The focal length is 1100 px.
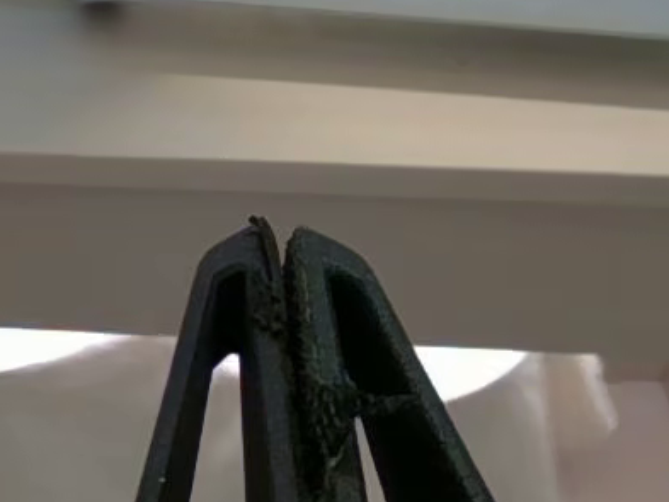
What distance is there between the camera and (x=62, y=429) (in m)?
0.68

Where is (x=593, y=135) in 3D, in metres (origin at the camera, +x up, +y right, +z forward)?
(0.042, 0.094, 0.434)

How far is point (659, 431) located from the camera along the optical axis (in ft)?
3.21

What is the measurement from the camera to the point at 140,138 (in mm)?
411

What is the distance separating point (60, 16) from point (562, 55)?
0.21 metres

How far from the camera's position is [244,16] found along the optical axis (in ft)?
1.56

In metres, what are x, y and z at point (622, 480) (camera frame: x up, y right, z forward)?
(-0.189, 0.231, 0.935)

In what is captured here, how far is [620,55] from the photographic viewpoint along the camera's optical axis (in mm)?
474

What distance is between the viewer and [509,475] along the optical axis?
2.343ft

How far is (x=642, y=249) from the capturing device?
44.1 centimetres

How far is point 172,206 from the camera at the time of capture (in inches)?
16.43

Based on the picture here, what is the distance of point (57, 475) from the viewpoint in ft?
2.29

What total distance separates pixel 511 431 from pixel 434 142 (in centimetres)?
31.6

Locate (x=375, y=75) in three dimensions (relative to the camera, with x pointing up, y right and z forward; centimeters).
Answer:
(6.8, 1.4, 45.1)
